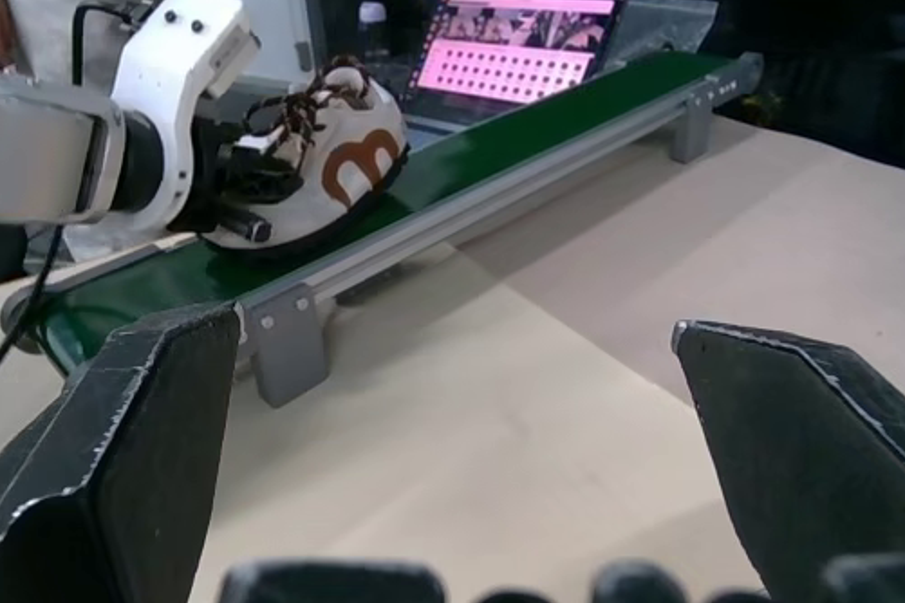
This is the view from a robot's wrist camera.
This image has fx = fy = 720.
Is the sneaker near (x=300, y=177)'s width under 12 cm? Yes
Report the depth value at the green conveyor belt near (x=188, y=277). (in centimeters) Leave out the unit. 39.0
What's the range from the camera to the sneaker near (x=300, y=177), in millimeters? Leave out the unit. 403
